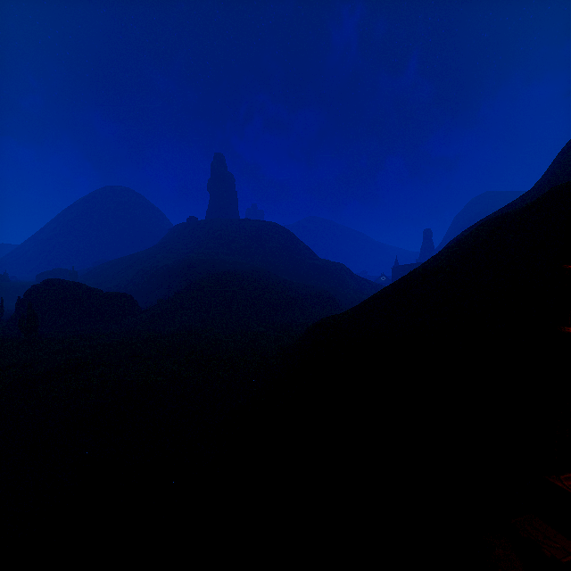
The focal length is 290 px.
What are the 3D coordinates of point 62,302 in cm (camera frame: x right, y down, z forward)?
(-2304, 180, 2955)

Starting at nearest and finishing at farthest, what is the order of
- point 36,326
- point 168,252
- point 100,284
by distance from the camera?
point 36,326 < point 100,284 < point 168,252

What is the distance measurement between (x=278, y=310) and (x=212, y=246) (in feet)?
119

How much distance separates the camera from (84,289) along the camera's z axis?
3177 cm

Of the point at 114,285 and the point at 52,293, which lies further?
the point at 114,285

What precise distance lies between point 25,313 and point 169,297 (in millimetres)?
14933

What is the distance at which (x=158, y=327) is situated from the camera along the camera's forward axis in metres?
28.2

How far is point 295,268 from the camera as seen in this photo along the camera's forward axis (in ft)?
219

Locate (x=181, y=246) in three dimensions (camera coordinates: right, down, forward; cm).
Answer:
(-2769, -1034, 7606)

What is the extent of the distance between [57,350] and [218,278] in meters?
25.0

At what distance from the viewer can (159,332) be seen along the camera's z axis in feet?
84.2

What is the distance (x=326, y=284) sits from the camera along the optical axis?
6269 cm

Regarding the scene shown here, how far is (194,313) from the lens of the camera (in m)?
33.4

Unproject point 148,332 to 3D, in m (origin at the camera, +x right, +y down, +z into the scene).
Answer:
(-12.31, 4.21, 25.67)

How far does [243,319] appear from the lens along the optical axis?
107 ft

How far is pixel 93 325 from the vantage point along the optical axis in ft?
98.9

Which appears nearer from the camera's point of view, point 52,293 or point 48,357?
point 48,357

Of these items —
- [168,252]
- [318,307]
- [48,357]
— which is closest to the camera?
[48,357]

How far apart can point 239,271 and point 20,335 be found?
96.1 ft

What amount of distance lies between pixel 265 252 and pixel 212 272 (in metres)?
24.8

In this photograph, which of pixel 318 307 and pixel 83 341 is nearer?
pixel 83 341

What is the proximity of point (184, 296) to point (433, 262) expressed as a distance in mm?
29301

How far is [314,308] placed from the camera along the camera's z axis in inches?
1689
